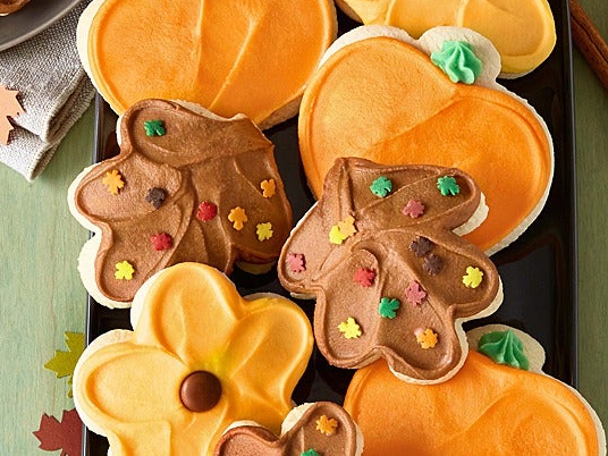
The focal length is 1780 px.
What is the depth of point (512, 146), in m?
0.60
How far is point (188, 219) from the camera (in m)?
0.59
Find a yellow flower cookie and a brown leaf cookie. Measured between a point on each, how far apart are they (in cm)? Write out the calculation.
Yellow flower cookie: pixel (192, 364), depth ≈ 58.1 cm
Brown leaf cookie: pixel (177, 199), depth ≈ 58.7 cm
Difference in the image plane ≈ 5.4 cm
Depth difference = 58.7 - 58.1 = 0.6 cm
Distance = √(difference in the image plane² + depth difference²) = √(5.4² + 0.6²) = 5.4 cm
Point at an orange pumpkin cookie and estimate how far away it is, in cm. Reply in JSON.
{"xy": [211, 23], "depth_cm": 61.1}
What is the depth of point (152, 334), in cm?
57.9
